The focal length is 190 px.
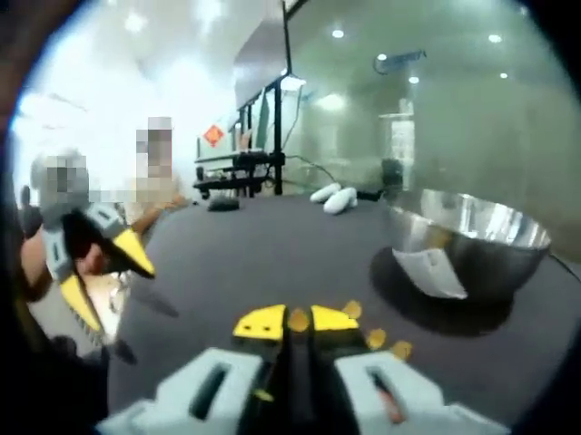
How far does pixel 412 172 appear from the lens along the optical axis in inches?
21.74

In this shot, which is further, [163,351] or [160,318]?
[160,318]

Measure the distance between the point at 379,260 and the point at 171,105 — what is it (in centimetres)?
366.8

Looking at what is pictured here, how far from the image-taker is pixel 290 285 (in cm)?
19.0

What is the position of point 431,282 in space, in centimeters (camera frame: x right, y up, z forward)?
(10.0, -4.7, 11.1)

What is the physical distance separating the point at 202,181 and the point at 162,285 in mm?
1687

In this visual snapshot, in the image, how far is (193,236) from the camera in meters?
0.316

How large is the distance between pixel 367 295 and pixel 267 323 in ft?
0.396

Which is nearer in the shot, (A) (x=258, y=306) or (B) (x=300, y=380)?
(B) (x=300, y=380)

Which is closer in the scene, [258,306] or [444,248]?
[444,248]

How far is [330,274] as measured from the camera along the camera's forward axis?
0.688 ft

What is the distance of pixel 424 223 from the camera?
103 millimetres

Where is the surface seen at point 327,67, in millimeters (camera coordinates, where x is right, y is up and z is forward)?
(157, 809, 769)

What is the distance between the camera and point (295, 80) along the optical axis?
3.524 feet

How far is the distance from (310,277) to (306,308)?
0.051m

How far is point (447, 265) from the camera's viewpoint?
0.092 meters

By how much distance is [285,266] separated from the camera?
228mm

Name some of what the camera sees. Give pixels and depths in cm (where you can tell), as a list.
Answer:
- glass wall [399, 59]
- dark table [236, 254]: 25.7 cm
